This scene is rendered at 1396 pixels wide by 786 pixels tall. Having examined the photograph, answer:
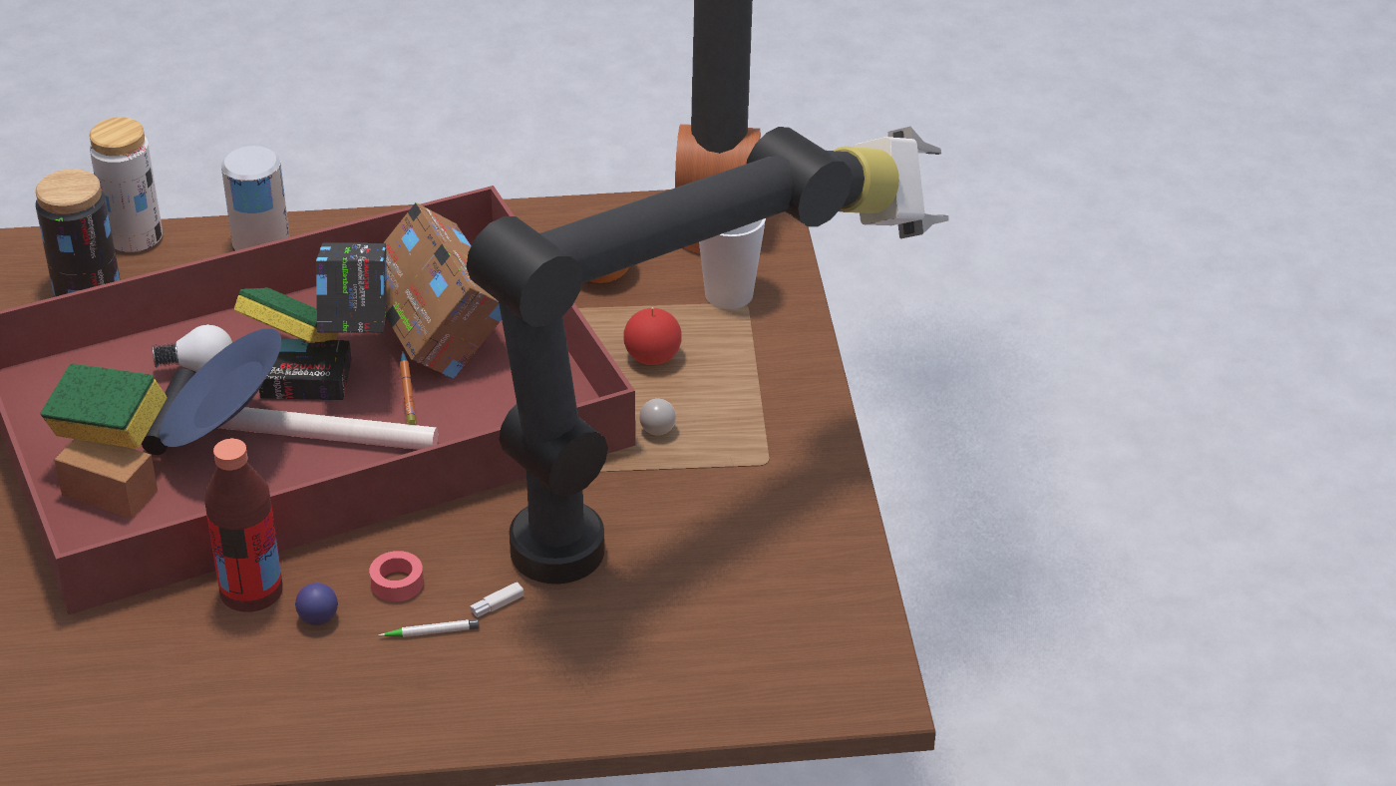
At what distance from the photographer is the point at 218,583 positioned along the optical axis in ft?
7.657

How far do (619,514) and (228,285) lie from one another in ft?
1.807

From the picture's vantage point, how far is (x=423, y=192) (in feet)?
14.316

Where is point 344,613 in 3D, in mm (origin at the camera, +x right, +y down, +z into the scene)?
(-343, 214, 2336)

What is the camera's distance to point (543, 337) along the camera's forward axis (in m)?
2.178

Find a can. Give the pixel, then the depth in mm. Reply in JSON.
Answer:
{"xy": [254, 196], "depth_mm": 2701}

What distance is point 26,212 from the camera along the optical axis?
4.302 metres

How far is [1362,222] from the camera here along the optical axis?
4.321m

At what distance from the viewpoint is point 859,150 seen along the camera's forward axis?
2.400 m

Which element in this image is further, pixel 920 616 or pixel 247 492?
pixel 920 616

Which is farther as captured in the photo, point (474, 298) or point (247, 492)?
point (474, 298)

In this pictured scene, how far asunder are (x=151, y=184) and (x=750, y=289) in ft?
2.269

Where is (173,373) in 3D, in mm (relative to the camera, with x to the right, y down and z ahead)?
(-568, -21, 2605)

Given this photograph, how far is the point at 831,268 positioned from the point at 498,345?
1.626m

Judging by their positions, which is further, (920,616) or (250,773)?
(920,616)

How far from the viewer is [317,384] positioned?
2.560 meters

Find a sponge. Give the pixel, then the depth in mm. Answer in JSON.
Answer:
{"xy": [104, 405], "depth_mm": 2414}

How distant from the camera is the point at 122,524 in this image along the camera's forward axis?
7.952ft

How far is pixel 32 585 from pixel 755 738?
0.732 m
